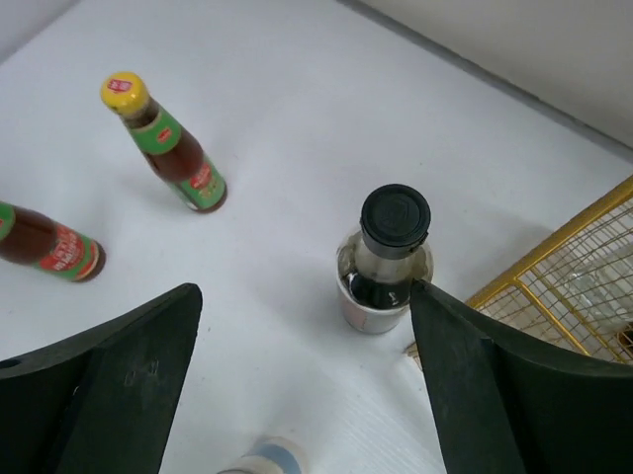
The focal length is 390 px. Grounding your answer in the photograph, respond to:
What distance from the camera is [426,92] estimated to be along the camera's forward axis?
493 mm

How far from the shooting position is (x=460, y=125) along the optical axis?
1.551 ft

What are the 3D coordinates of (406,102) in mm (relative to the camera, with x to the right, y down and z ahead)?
(110, -173, 490)

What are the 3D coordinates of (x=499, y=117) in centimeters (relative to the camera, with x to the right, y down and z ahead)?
(22.1, -15.0, 47.3)

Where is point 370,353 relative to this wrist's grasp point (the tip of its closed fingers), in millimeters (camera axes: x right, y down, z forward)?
(58, 96, 246)

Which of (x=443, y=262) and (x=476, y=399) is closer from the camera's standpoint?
(x=476, y=399)

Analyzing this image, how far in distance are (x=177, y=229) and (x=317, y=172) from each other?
0.179 m

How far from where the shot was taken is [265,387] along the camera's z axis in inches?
15.45

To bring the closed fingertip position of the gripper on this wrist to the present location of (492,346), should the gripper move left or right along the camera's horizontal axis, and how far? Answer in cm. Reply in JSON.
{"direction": "right", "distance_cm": 4.2}

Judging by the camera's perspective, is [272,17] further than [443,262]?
Yes

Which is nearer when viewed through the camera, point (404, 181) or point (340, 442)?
point (340, 442)

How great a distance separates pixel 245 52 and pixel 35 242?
35.7 centimetres

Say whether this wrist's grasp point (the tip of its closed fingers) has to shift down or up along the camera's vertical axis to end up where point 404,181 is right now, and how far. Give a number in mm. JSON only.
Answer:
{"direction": "up", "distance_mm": 87}

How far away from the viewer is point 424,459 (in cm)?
36.0

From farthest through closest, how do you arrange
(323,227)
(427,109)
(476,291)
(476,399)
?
(427,109)
(323,227)
(476,291)
(476,399)

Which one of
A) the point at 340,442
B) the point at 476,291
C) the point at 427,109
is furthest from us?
the point at 427,109

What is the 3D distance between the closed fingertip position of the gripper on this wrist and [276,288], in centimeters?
28.1

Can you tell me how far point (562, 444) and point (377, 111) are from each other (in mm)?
472

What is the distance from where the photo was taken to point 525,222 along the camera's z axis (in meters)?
0.427

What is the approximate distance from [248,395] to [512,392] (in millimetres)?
360

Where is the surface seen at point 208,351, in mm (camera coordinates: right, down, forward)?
(-116, 117, 409)

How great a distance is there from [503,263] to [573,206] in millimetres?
106

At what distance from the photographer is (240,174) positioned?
47.5 centimetres

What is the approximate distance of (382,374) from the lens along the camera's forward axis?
0.388 m

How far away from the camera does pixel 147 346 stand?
4.10 inches

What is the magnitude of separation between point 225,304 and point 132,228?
152mm

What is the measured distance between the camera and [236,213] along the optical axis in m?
0.458
